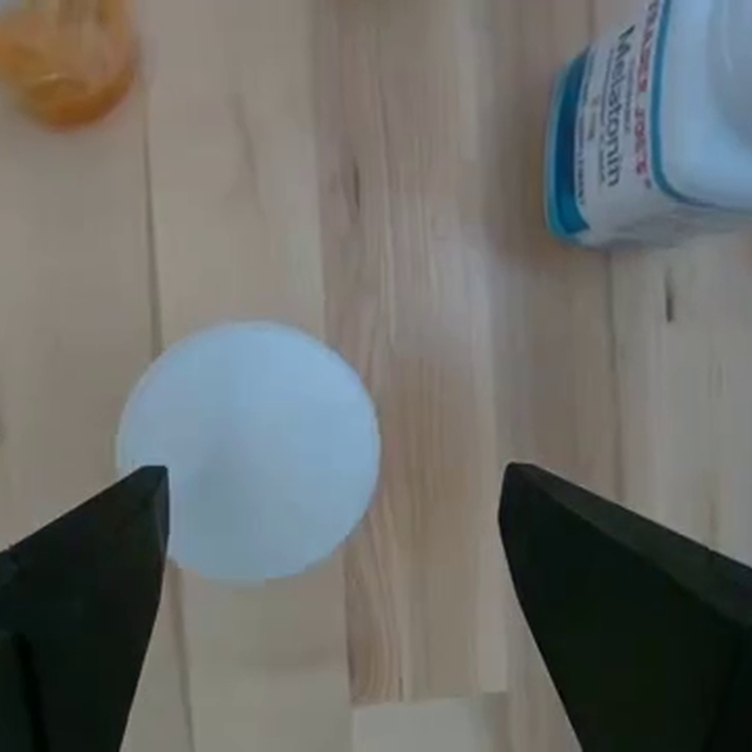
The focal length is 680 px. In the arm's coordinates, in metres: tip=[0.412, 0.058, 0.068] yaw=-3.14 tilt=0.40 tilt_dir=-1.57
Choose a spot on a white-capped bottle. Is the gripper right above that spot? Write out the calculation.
White-capped bottle: at (249, 448)
Where the gripper would land: (338, 491)
Error right in the image ~ -0.015 m
Error up in the image ~ 0.007 m
Image right, in the arm's axes = (cos(yaw), sin(yaw)) = (cos(-3.14), sin(-3.14)) = (-1.000, -0.002)
Image up, in the arm's axes = (-sin(yaw), cos(yaw)) = (0.002, -1.000)
Move = error right * image right + error up * image up = -0.015 * (-1.000, -0.002) + 0.007 * (0.002, -1.000) = (0.015, -0.007) m
Target = tip + move = (0.412, 0.058) + (0.015, -0.007) = (0.427, 0.051) m
Length of the move = sqrt(0.015**2 + (-0.007)**2) = 0.017 m
Lined up (within 0.02 m)? 0.017 < 0.02, so yes
